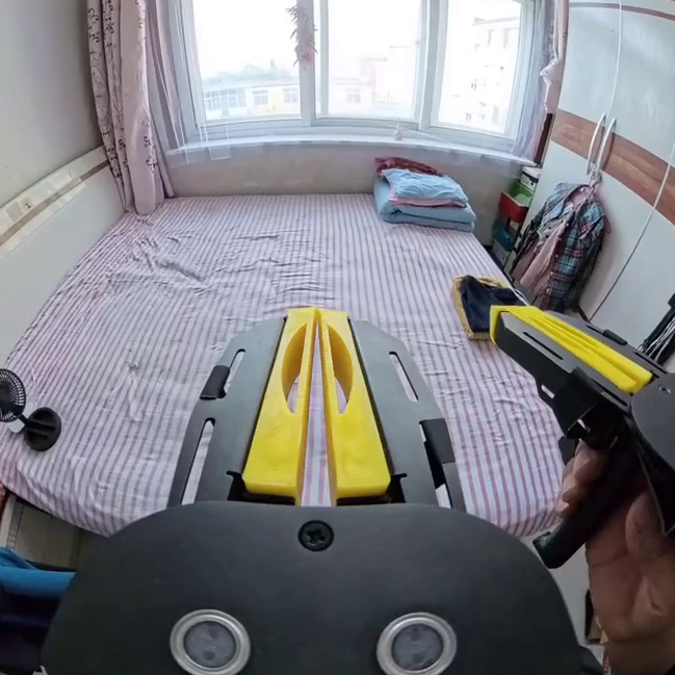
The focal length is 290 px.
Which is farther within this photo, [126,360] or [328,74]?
[328,74]

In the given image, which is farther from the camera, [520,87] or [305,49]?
[520,87]

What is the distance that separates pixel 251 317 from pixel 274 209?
1123 millimetres

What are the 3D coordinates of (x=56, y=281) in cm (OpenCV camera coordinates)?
(-175.4, -30.9, 126.7)

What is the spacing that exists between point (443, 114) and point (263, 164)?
170.0 centimetres

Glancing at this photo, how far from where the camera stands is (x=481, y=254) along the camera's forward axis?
175.5cm

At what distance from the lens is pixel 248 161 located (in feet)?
6.516

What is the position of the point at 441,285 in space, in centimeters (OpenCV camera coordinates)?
(57.1, -27.4, 153.0)

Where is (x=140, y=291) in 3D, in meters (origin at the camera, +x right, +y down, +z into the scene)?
(-1.077, -0.234, 1.362)

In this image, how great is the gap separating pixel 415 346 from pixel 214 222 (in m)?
1.616

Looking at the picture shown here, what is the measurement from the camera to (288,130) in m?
2.023

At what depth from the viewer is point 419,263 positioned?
5.380ft

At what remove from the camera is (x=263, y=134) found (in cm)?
200.7

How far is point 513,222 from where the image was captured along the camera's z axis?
235.7 centimetres

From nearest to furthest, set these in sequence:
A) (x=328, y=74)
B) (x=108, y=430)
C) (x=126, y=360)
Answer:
(x=108, y=430)
(x=126, y=360)
(x=328, y=74)

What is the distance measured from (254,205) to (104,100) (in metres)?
1.539

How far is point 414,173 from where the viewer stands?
1.961 metres

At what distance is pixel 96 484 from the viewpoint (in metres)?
0.736

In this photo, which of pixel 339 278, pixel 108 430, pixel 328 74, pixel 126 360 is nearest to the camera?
pixel 108 430

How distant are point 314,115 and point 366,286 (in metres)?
1.707

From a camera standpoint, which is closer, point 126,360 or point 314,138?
point 126,360

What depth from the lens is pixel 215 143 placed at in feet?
6.188

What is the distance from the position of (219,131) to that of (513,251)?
112.11 inches
